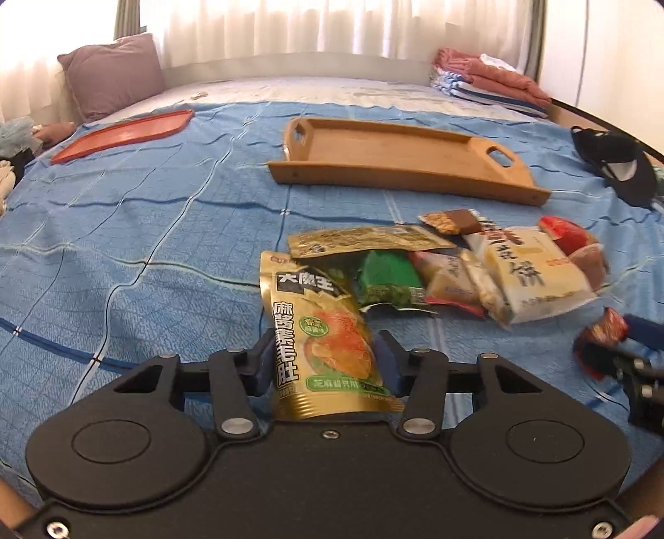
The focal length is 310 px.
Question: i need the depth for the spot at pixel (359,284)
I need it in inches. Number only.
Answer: 7.8

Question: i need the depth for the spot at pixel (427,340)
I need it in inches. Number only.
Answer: 6.9

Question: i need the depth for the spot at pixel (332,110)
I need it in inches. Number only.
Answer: 26.6

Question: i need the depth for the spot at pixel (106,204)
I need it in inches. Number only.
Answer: 11.9

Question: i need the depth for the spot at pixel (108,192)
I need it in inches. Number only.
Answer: 13.0

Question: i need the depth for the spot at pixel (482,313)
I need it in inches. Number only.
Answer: 7.4

